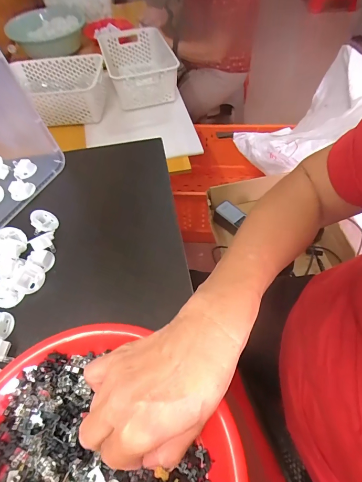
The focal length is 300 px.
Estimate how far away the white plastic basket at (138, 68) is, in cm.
101.7
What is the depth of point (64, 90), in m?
0.867
